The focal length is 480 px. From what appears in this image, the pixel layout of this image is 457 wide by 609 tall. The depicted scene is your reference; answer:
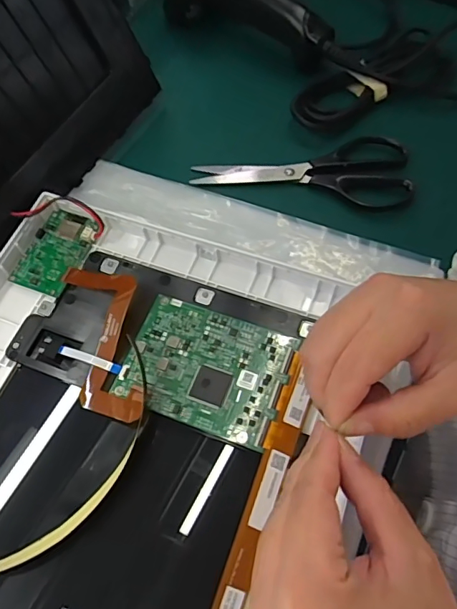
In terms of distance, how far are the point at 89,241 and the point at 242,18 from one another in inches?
10.27

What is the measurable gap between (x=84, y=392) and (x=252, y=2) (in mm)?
359

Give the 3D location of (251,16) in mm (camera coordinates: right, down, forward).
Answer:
(21, -256, 429)

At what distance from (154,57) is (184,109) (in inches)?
2.91

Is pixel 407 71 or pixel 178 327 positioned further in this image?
pixel 407 71

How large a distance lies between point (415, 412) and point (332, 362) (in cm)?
3.7

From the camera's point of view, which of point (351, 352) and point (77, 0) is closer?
point (351, 352)

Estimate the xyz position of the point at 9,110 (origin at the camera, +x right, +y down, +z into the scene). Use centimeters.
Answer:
(-14.4, -12.7, 31.8)

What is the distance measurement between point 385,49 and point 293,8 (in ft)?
0.30

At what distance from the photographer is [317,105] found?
0.40 metres

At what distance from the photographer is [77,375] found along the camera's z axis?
0.961 feet

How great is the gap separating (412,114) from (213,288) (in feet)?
0.80

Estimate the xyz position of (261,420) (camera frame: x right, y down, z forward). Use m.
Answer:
(0.019, 0.065, 0.269)

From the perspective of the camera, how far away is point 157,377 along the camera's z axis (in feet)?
0.93

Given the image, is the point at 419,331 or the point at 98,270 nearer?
the point at 419,331

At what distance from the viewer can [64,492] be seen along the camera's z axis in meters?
0.84

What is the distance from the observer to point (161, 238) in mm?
334

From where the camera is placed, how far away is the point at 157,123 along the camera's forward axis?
415mm

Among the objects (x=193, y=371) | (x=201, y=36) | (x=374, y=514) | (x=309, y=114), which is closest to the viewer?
(x=374, y=514)

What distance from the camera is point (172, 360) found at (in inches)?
11.33

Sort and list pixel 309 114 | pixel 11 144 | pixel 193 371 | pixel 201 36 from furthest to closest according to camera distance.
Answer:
pixel 201 36
pixel 309 114
pixel 11 144
pixel 193 371

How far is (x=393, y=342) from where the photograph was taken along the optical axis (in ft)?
0.61

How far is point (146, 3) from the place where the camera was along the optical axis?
487 millimetres
